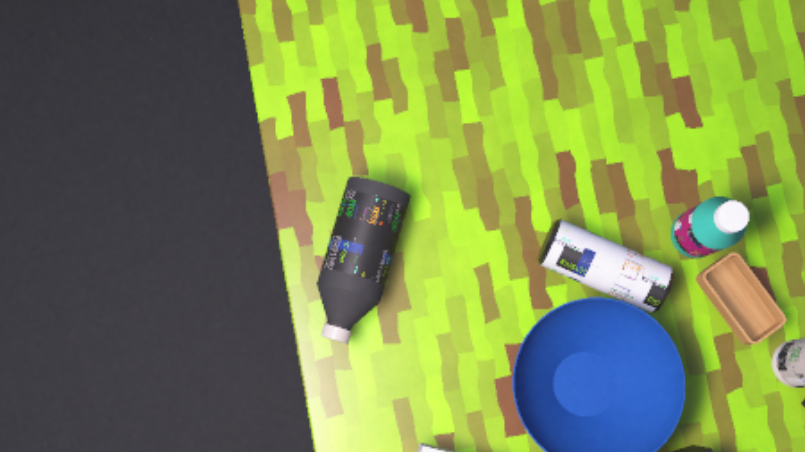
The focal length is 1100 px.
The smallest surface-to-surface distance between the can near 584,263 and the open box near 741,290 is 33 mm.
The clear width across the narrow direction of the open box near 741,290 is 42 mm.
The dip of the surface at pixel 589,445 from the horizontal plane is 51 degrees.
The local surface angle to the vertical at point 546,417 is 41 degrees.
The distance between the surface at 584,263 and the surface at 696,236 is 115 mm.
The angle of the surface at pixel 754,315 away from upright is 90 degrees.
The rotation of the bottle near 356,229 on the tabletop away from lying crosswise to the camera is 74 degrees.
